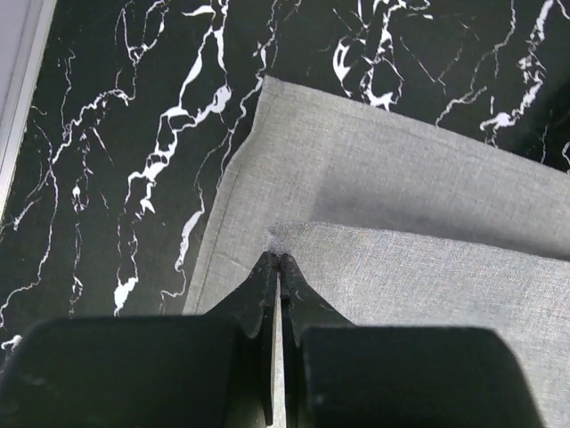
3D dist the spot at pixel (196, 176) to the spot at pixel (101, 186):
75 mm
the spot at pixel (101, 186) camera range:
262 mm
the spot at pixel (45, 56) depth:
261 mm
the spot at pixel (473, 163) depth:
236 mm
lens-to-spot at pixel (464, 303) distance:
238 mm
